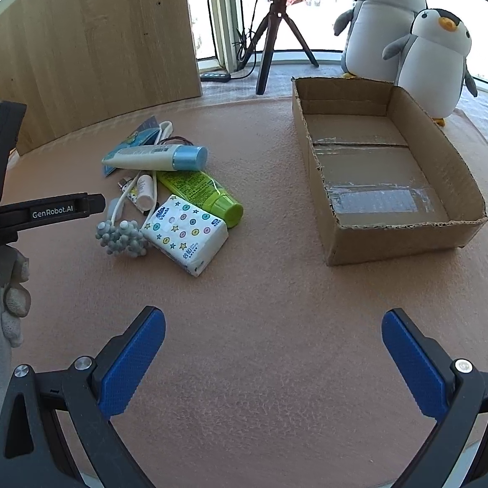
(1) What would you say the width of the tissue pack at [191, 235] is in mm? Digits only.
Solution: 53
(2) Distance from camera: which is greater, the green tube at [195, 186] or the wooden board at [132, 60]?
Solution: wooden board
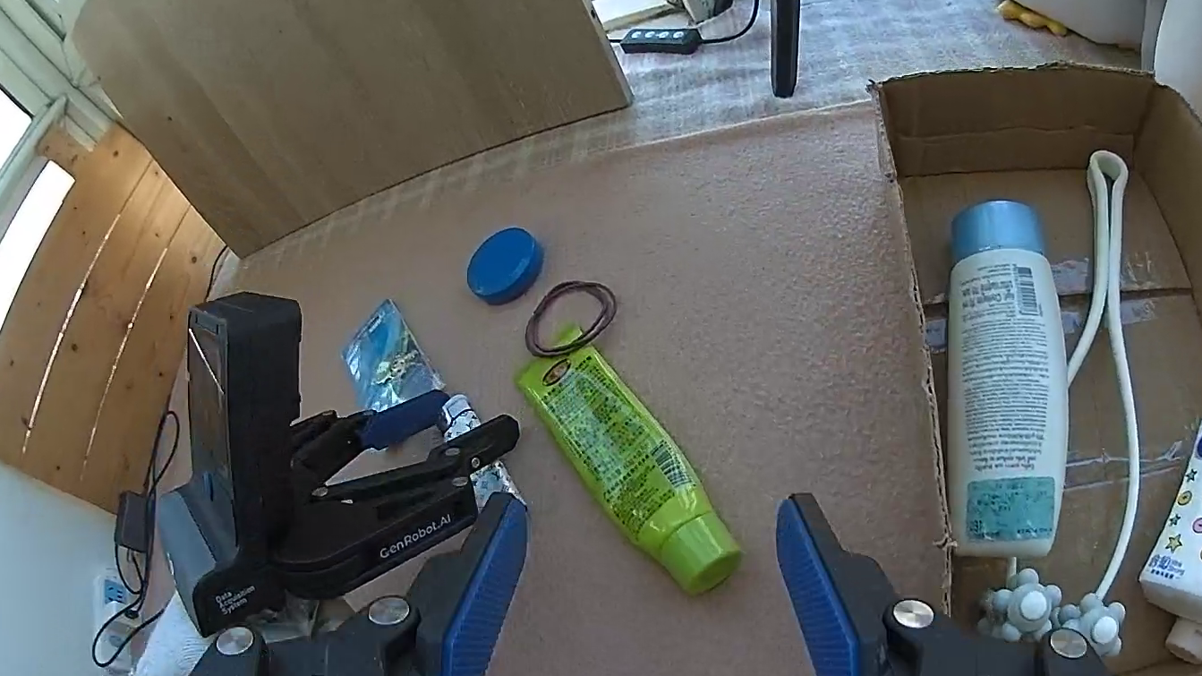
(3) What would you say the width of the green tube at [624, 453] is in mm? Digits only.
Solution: 41
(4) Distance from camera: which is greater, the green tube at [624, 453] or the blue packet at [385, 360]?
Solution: blue packet
